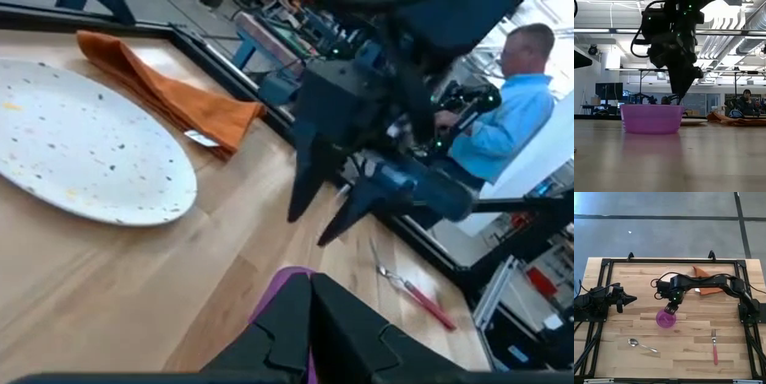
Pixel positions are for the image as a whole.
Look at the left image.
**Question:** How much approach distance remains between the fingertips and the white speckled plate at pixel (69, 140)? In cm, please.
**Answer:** Along the gripper's pointing direction, the white speckled plate at pixel (69, 140) lies ahead of the fingertips by 23.3 centimeters.

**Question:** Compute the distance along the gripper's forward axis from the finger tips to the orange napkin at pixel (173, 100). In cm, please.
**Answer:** The orange napkin at pixel (173, 100) lies ahead of the gripper tips, along the gripper axis, by 41.1 centimeters.

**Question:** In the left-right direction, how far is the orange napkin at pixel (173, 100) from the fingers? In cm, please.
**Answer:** Relative to the jaws, the side-to-side position of the orange napkin at pixel (173, 100) is 14.2 centimeters left.

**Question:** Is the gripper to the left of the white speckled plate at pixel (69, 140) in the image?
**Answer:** No

